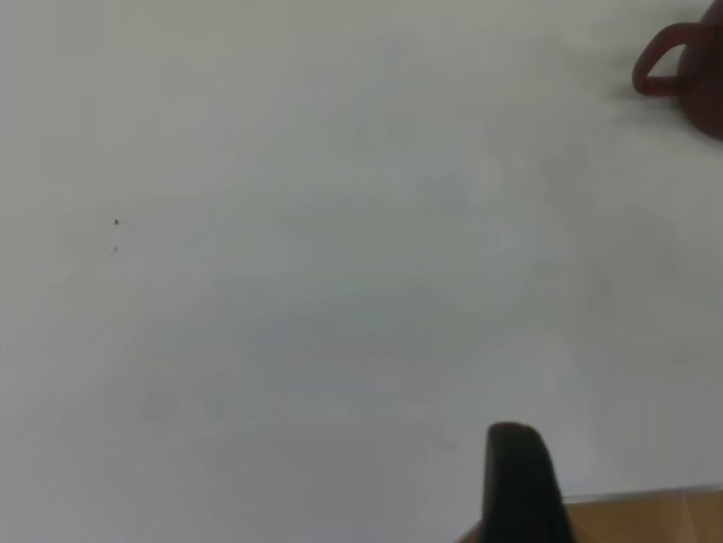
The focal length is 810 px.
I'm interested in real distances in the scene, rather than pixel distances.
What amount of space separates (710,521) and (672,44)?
2.937ft

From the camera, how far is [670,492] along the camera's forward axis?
0.443 meters

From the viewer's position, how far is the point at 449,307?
1.626 feet

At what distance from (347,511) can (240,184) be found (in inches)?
8.94

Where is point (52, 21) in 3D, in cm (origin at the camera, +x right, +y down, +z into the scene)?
(-22.8, -18.4, 61.4)

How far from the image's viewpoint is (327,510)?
44.3cm

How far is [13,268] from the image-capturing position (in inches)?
20.43

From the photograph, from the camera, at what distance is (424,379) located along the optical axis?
0.475 metres

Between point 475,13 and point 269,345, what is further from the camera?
point 475,13

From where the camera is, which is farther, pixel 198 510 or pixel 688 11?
pixel 688 11

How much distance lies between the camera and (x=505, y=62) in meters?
0.583

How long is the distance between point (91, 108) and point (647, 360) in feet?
1.330

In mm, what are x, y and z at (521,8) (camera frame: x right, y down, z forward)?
(119, -194, 606)

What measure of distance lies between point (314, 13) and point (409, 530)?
379mm

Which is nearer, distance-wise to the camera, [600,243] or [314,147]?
[600,243]

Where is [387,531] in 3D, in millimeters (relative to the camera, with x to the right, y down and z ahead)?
(14, 142, 437)

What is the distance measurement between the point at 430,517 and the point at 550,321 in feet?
0.457

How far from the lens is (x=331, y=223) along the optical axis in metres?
0.526

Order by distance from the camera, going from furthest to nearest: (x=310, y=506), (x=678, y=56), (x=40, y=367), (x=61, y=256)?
1. (x=678, y=56)
2. (x=61, y=256)
3. (x=40, y=367)
4. (x=310, y=506)

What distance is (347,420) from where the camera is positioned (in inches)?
18.33

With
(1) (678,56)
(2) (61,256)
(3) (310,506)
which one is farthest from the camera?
(1) (678,56)

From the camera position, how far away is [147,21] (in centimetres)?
61.1

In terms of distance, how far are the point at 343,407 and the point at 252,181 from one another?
6.68 inches
